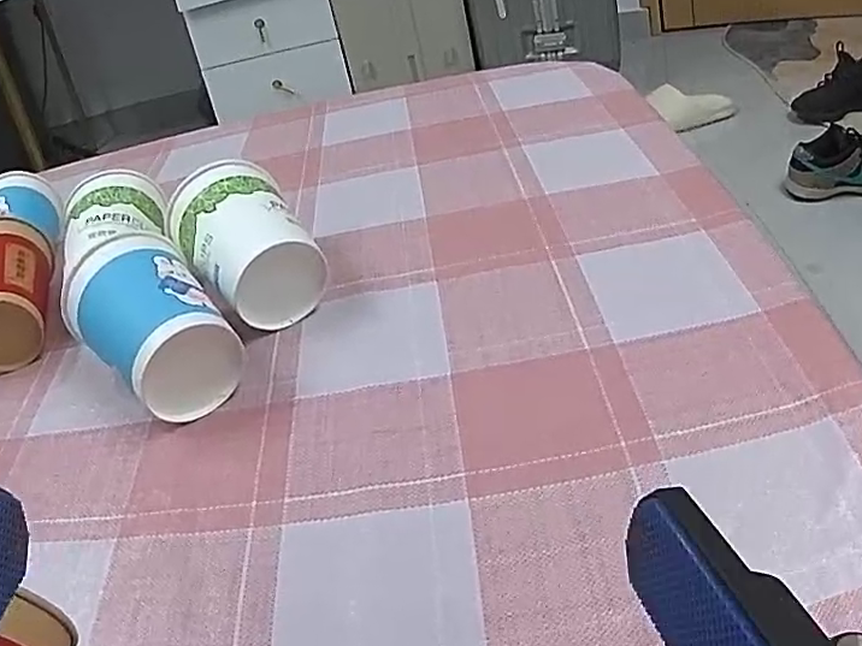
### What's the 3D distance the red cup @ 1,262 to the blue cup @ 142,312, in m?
Close to 0.152 metres.

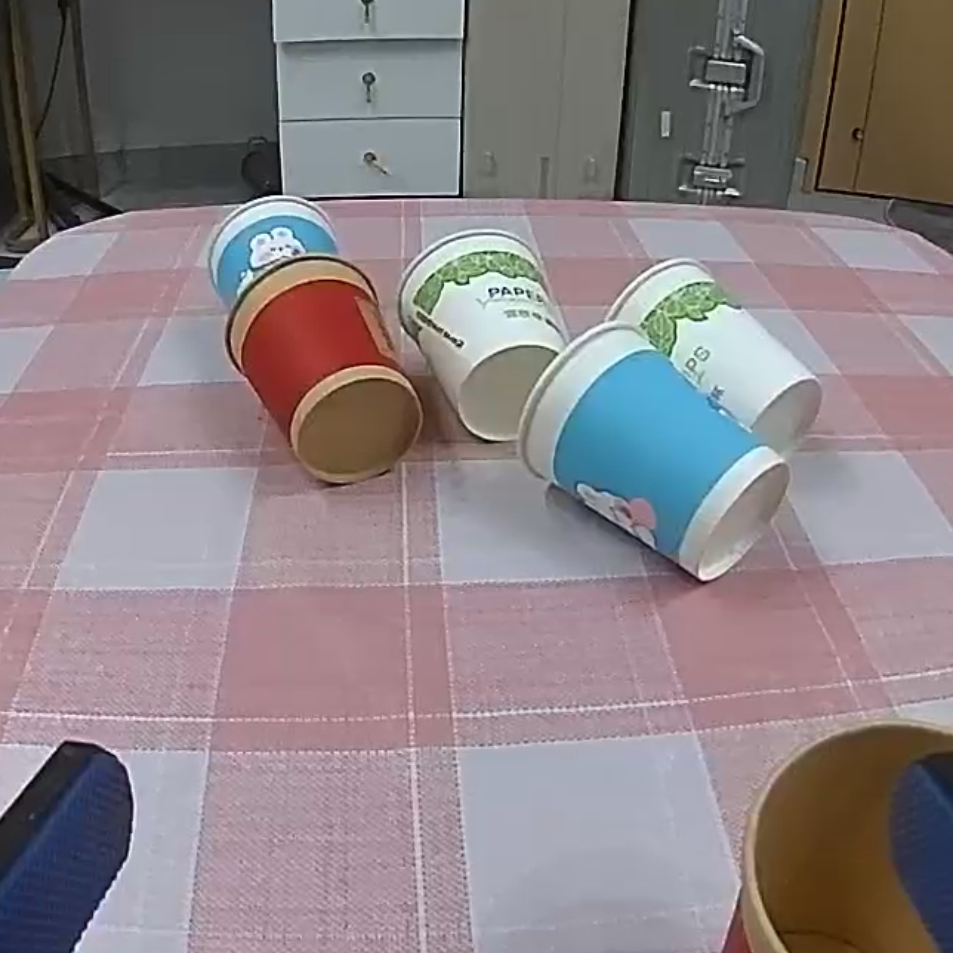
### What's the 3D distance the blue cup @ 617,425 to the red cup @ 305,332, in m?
Close to 0.138 metres.

